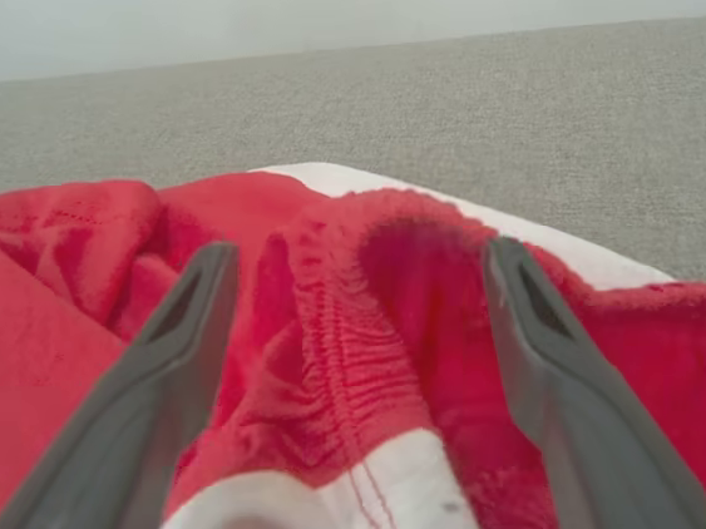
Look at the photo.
Between the point at (38, 524) and the point at (351, 105), the lens is nearest to the point at (38, 524).
Between the point at (48, 370) and the point at (534, 147), the object deeper in the scene is the point at (534, 147).
In camera coordinates, the point at (414, 461) has a depth of 10.8 centimetres.
As the crow flies, the point at (414, 461) to the point at (351, 105) is 23.2 centimetres.
Seen from the camera, the point at (396, 309) lies at a depth of 12.7 centimetres.
The real-world distance between the point at (395, 504) and the point at (38, 524) is approximately 5.8 centimetres.
From where the picture was taken, the point at (395, 504) is about 10.5 centimetres away.
